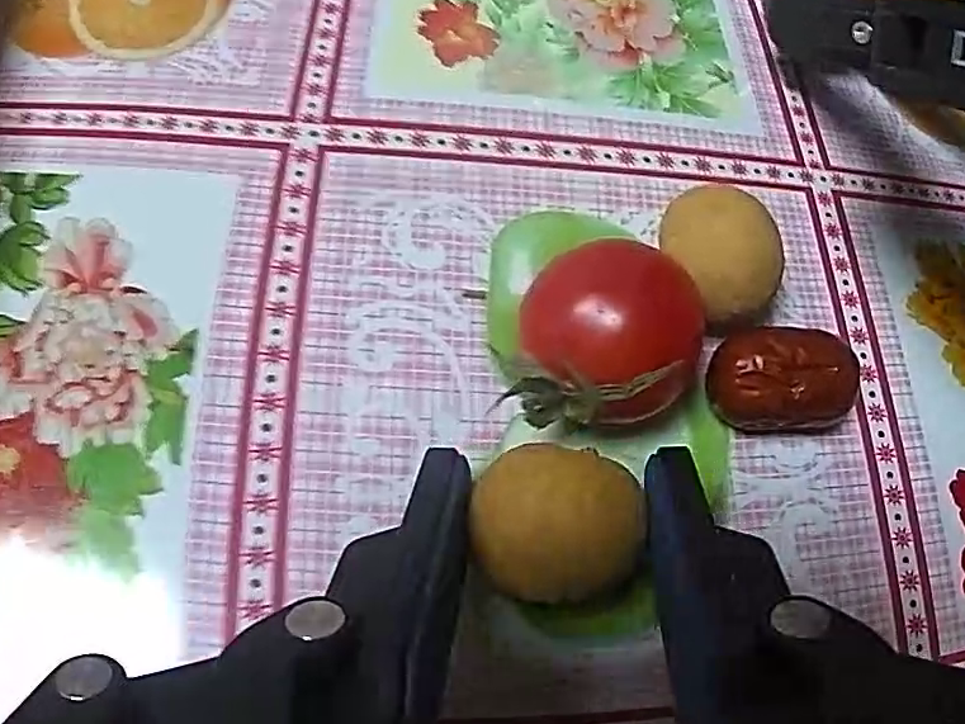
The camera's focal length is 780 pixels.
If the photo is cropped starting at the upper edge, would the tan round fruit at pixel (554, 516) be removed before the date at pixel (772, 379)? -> no
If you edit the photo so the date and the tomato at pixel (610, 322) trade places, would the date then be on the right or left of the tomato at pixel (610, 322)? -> left
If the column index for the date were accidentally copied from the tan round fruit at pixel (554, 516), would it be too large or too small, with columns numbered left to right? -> too small
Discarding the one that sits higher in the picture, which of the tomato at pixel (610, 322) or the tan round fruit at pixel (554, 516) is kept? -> the tan round fruit
